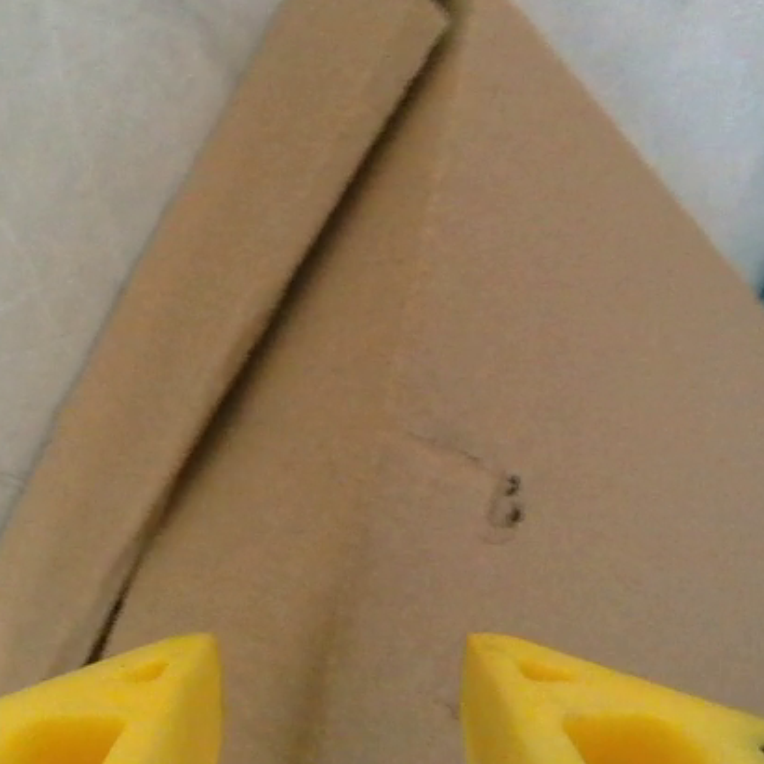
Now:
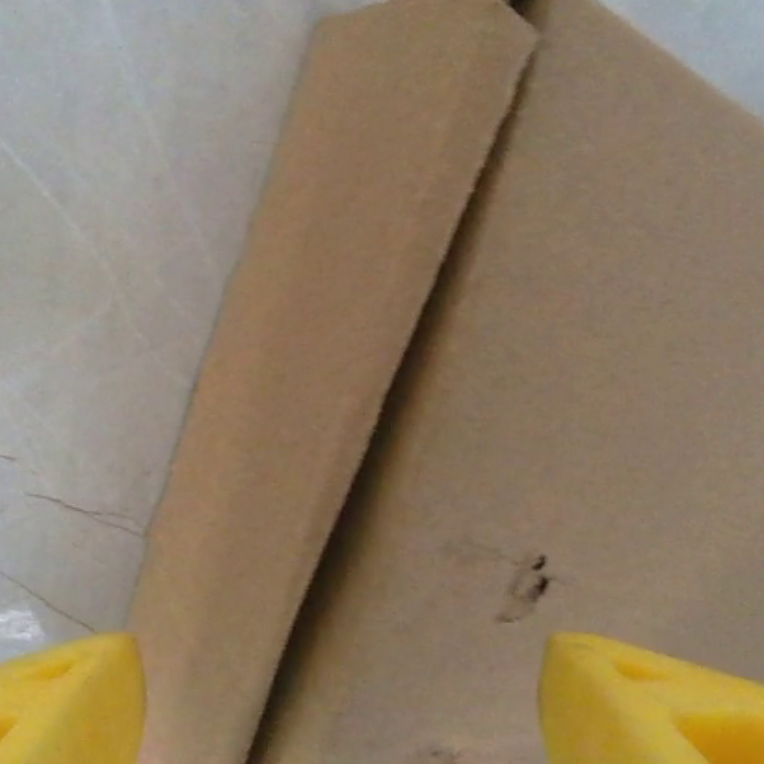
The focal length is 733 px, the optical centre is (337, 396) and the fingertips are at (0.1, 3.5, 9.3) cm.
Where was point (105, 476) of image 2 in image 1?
[4, 440]
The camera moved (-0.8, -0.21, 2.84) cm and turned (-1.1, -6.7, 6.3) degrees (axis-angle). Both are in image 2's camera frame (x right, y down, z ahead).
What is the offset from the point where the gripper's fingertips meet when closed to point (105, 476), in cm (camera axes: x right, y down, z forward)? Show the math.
Match in image 1: (4, 440)
Lens distortion: small
Without the rotation = (4, 440) rotated by (1.1, 6.7, -6.3) degrees = (108, 454)
Shift in y = 454 - 476 = -22 px
Pixels from centre = 454 - 396 = 58 px
Depth = (focal length * move down - pixels from centre * move ahead) / shift = (733 * (-0.21) - 58 * 2.84) / (-22) = (-153.93 - 164.72) / (-22) = -318.65 / (-22) = 14.5 cm
Right of the camera = (x - centre x) * depth / focal length = (105 - 337) * 14.5 / 733 = -4.6 cm
Down from the camera = (y - centre y) * depth / focal length = (476 - 396) * 14.5 / 733 = 1.6 cm
Offset = (right, down, depth) - fingertips = (-4.6, 1.6, 14.5) - (0.1, 3.5, 9.3) = (-4.7, -1.9, 5.2) cm
Between the fingers? no
